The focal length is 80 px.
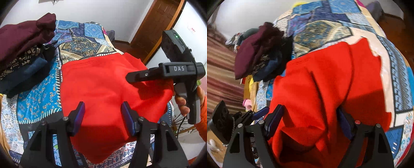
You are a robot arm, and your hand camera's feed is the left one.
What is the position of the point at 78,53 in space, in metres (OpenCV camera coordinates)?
(-0.097, -0.118, 0.278)

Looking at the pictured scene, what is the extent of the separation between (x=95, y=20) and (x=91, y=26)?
0.885 meters

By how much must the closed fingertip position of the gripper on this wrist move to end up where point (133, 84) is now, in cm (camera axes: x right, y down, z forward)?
(5.8, -3.3, 2.1)

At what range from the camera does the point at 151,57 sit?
110.4cm

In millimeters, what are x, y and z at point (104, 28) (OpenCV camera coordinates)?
(21, -1168, 1375)

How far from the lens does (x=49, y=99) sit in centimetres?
18.0

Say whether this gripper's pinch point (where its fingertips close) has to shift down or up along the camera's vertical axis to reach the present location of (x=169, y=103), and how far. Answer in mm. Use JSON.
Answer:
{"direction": "down", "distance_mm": 45}

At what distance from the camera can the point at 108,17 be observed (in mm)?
1168

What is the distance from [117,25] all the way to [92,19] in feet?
2.049

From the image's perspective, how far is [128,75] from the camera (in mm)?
150

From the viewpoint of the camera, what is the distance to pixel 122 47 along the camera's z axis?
5.892 ft

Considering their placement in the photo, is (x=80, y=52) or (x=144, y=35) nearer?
(x=80, y=52)

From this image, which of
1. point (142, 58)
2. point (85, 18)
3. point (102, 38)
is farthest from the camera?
point (142, 58)

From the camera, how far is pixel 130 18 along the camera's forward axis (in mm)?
1344

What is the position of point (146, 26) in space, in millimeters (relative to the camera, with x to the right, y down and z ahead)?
(1073, -1455, 1404)

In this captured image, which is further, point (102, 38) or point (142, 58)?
point (142, 58)

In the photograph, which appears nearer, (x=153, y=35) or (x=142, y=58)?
(x=153, y=35)

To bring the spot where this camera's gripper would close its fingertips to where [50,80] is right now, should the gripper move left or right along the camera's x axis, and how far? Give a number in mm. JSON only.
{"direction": "left", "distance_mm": 170}

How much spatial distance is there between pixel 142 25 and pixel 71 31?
78.79 inches

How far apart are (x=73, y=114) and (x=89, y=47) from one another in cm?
28.5

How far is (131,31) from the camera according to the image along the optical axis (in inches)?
68.83

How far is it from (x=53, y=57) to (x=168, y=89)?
1.269 feet

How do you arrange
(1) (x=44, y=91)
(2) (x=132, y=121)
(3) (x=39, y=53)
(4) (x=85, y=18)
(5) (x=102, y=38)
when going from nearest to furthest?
(2) (x=132, y=121) → (3) (x=39, y=53) → (1) (x=44, y=91) → (5) (x=102, y=38) → (4) (x=85, y=18)

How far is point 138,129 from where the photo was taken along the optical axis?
6.3 cm

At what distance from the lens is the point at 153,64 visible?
1110mm

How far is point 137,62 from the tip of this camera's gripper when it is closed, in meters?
0.199

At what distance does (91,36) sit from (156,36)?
1686 mm
